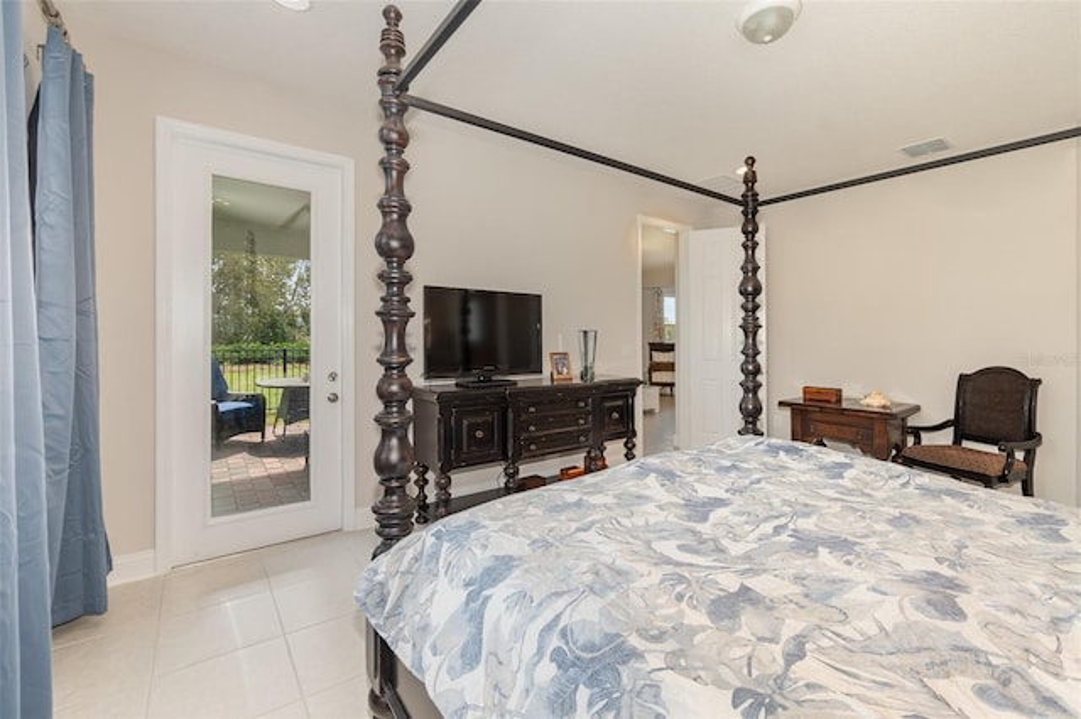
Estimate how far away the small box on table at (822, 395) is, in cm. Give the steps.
Edges: (802, 393), (842, 396)
Actual span ~ 31.9 cm
Span in the image = sqrt((842 - 802)**2 + (396 - 393)**2) = 40 px
Focal length ~ 500 px
Depth = focal length * actual span / span in the image = 500 * 31.9 / 40 = 398.8 cm
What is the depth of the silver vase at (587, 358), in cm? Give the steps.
Edges: (587, 329), (587, 382)
Actual span ~ 40.0 cm
Span in the image = 382 - 329 = 53 px
Depth = focal length * actual span / span in the image = 500 * 40.0 / 53 = 377.4 cm
